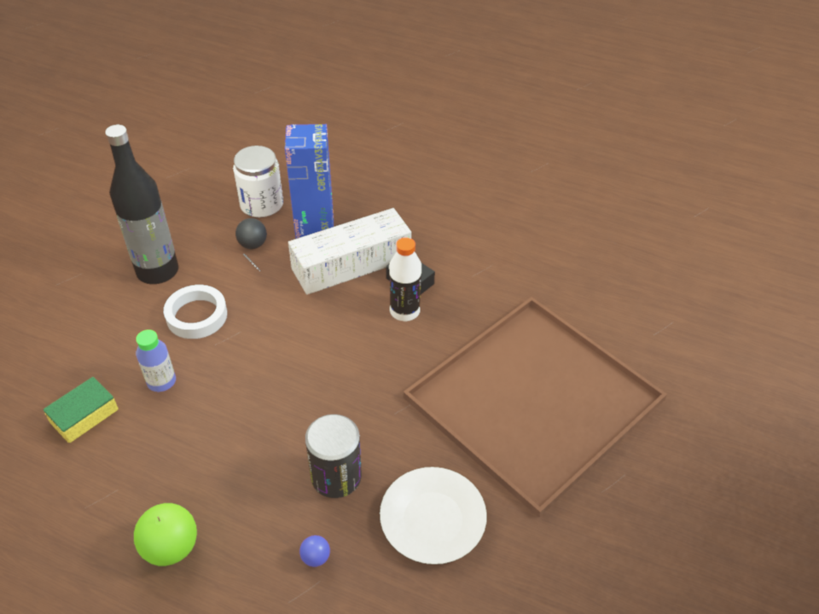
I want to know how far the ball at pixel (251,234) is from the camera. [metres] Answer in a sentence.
The distance between the camera and the ball at pixel (251,234) comes out to 1.50m.
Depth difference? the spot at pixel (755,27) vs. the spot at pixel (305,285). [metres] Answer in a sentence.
The additional distance from the camera to the spot at pixel (755,27), beyond the spot at pixel (305,285), is 0.66m.
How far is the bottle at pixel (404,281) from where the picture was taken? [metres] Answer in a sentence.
From where the picture was taken, the bottle at pixel (404,281) is about 1.35m away.
